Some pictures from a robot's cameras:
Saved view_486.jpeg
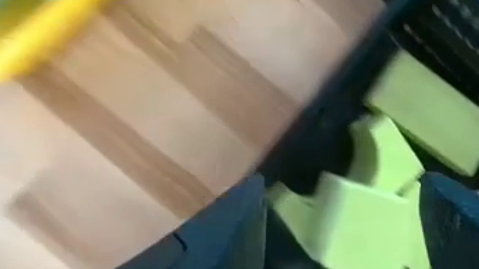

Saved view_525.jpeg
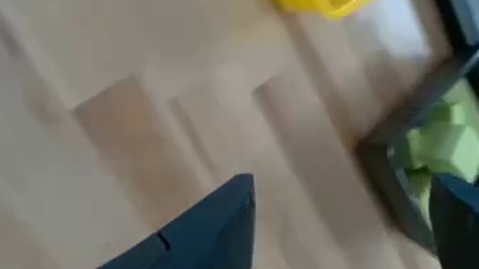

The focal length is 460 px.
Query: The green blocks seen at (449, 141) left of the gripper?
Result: no
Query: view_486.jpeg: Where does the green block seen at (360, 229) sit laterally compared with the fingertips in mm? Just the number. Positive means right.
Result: 8
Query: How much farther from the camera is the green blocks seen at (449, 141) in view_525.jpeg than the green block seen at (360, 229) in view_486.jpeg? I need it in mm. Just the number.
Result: 150
